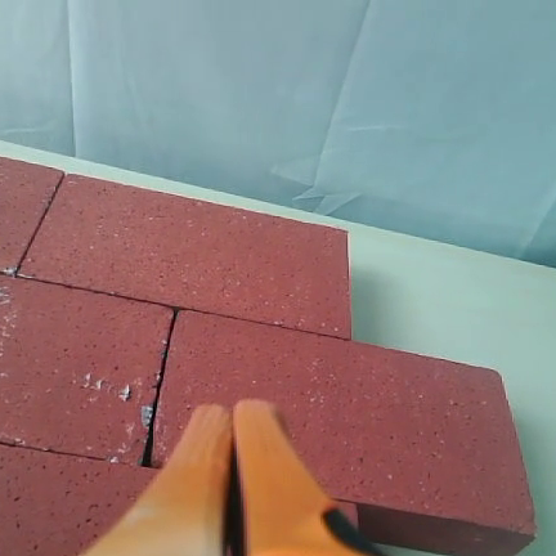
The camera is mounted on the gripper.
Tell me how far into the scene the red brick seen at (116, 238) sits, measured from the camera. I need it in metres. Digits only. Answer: 0.477
